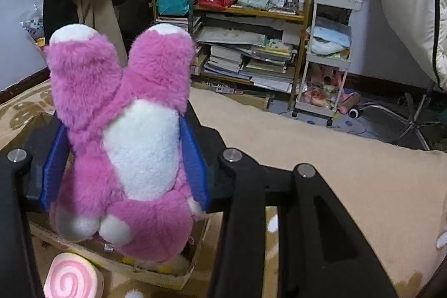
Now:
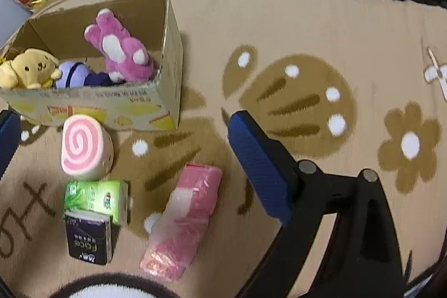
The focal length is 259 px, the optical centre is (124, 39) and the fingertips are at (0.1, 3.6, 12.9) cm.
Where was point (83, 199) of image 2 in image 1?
out of view
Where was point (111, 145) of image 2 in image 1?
[102, 288]
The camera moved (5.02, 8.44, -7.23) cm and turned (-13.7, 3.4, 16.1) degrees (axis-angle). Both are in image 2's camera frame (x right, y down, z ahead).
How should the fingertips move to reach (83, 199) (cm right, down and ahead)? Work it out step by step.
In image 1: out of view, so can't triangulate
Estimated depth ≈ 25.3 cm
Right of the camera ≈ -4.7 cm
Down from the camera ≈ 18.3 cm
From the fingertips = (right, down, depth) - fingertips = (-4.7, 18.3, 25.3) - (0.1, 3.6, 12.9) = (-4.8, 14.7, 12.4) cm
Between the fingers? no
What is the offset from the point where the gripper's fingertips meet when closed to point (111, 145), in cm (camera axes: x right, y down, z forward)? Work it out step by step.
In image 1: (102, 288)
Lens distortion: too large to triangulate
Estimated depth ≈ 30.9 cm
Right of the camera ≈ -1.7 cm
Down from the camera ≈ 13.5 cm
From the fingertips = (right, down, depth) - fingertips = (-1.7, 13.5, 30.9) - (0.1, 3.6, 12.9) = (-1.8, 9.9, 18.0) cm
Between the fingers? no
